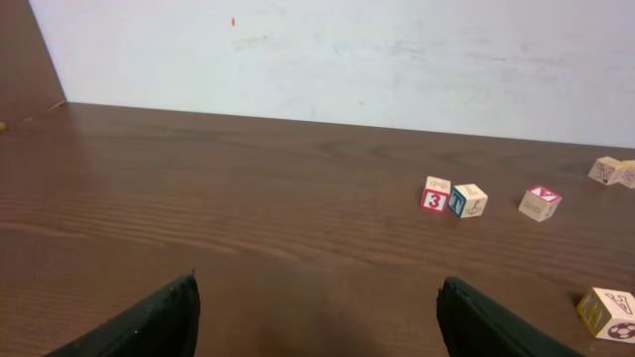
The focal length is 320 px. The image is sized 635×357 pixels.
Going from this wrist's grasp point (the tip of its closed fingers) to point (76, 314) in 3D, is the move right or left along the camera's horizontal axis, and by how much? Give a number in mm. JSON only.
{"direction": "left", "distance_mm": 197}

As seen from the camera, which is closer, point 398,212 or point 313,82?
point 398,212

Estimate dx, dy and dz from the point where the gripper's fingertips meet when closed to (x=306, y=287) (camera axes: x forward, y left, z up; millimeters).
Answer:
(199, 12, -65)

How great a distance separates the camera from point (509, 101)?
556 mm

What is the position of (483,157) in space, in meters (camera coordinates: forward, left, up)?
(0.525, -0.267, 0.036)

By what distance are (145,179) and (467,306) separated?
0.441 m

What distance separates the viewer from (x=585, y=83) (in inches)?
20.92

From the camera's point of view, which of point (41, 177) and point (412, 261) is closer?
point (412, 261)

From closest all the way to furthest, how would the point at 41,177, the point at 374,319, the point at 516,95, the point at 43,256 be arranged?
the point at 374,319 < the point at 43,256 < the point at 41,177 < the point at 516,95

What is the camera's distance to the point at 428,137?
0.576 metres

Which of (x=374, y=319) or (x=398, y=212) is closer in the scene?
(x=374, y=319)

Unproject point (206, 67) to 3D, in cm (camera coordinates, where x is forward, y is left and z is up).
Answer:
(57.0, 20.1, 19.8)

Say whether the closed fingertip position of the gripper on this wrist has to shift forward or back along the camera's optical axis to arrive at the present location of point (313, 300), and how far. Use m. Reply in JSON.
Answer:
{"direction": "forward", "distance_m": 0.186}

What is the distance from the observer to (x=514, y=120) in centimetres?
57.4

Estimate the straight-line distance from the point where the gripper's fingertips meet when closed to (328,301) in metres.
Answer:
0.201

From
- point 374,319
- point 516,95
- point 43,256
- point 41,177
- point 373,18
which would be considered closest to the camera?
point 374,319

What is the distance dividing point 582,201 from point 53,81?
91.0 centimetres

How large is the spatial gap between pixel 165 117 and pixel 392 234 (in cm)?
47.3

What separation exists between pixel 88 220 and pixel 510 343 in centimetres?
41.5

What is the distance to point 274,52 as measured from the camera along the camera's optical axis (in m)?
0.544

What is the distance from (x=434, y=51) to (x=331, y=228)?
0.353 m

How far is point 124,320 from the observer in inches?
2.56

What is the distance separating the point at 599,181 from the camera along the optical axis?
0.476 m

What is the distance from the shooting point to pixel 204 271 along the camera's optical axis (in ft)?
0.994

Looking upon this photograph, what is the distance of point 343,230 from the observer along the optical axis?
0.361 m

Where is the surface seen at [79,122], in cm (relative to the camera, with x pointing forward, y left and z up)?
(56.2, 42.4, 10.0)

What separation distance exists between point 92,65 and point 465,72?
2.175 feet
